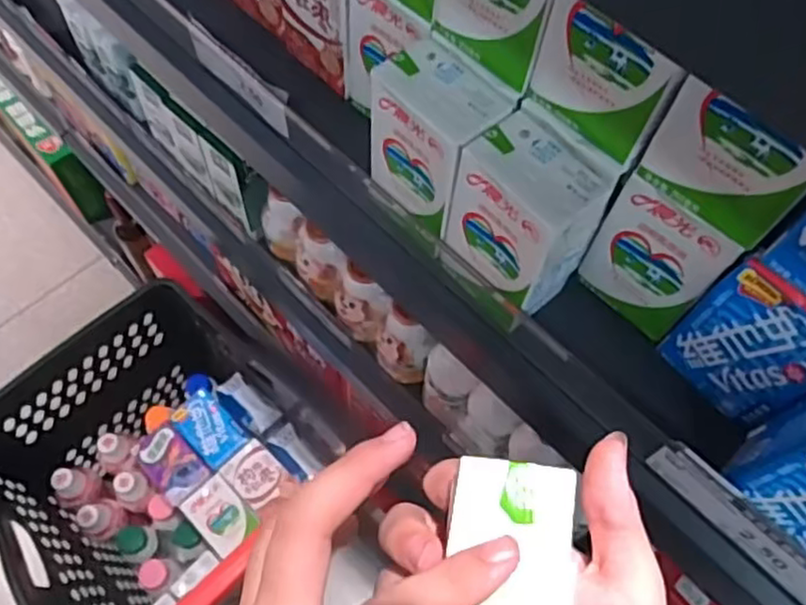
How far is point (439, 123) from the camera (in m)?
0.364
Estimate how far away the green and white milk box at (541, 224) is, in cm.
37.1
